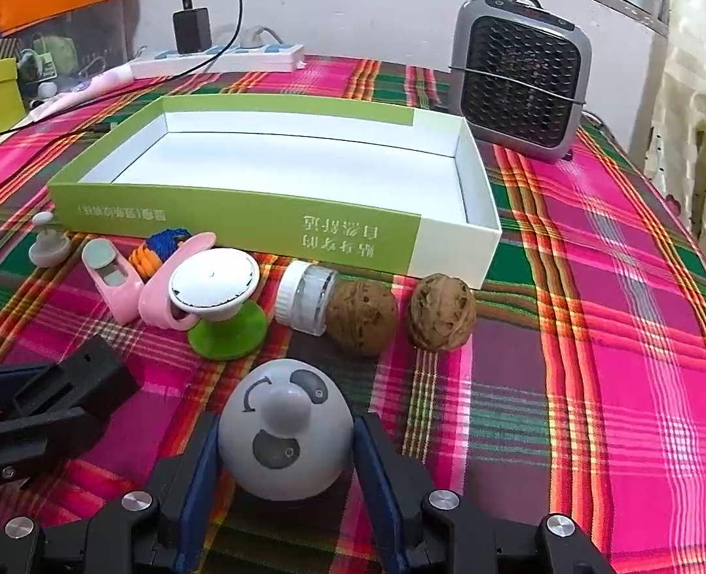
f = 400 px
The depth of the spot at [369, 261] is 19 centimeters.
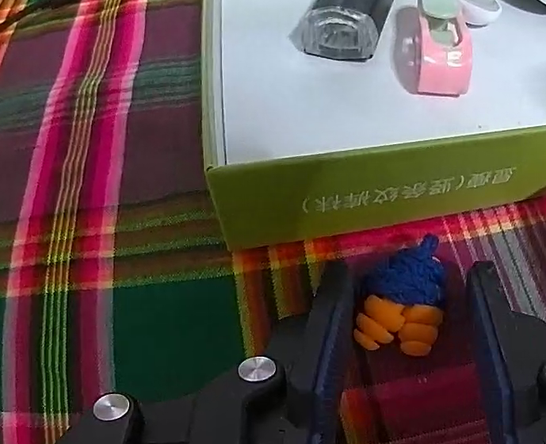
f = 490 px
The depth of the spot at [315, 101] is 17 centimeters.
